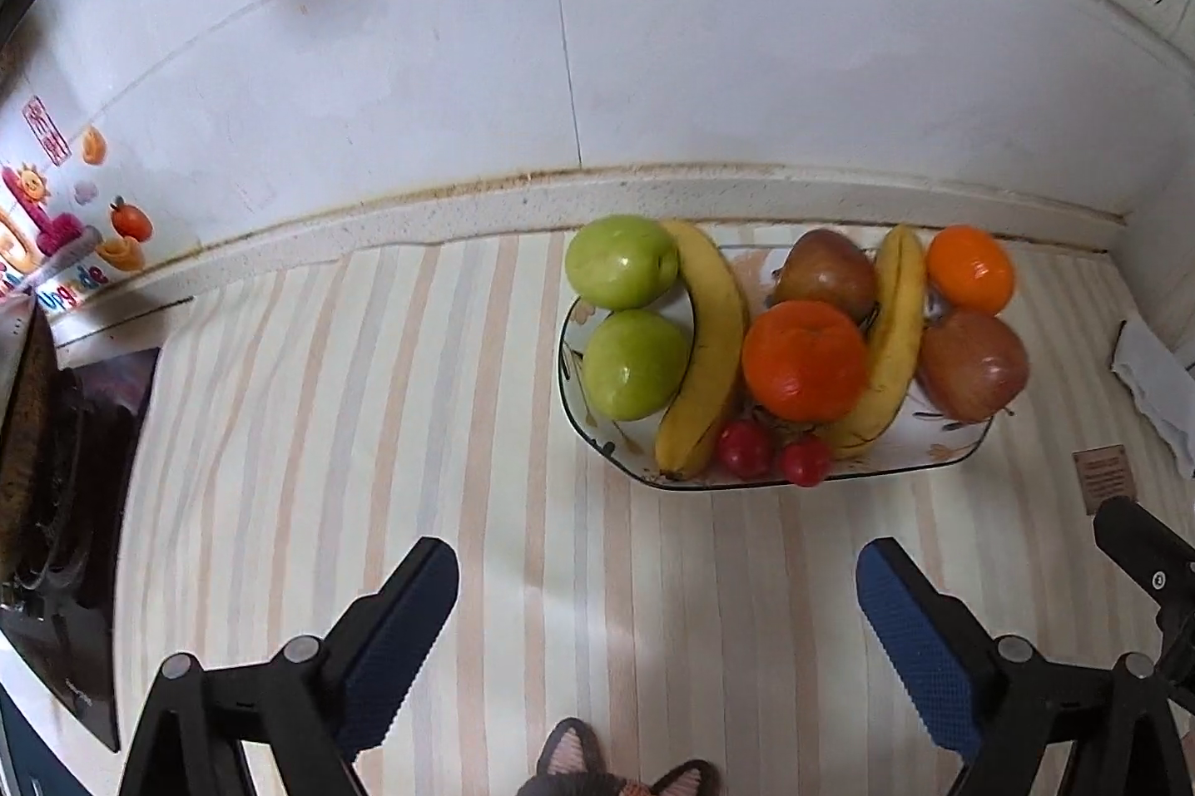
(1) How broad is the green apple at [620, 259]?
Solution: about 60 millimeters
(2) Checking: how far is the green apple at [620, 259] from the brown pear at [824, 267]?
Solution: about 109 millimeters
